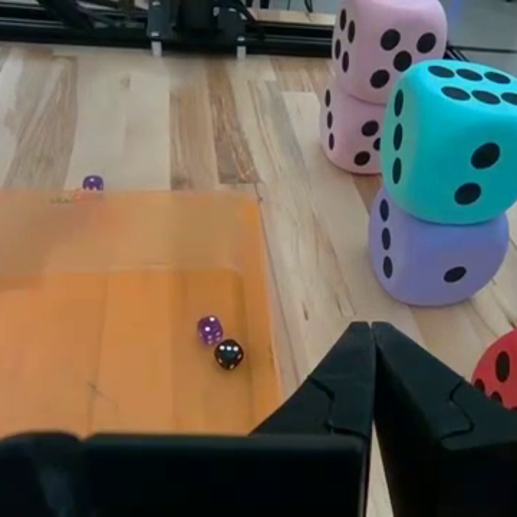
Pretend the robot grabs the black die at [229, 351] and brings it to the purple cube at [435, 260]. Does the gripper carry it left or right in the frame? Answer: Right.
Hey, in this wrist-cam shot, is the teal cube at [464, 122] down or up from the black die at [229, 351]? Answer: Up.
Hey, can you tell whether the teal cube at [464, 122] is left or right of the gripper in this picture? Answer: Right.
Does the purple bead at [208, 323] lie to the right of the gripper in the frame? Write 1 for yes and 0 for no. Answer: 0
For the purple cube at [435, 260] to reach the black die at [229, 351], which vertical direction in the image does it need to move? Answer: Down.
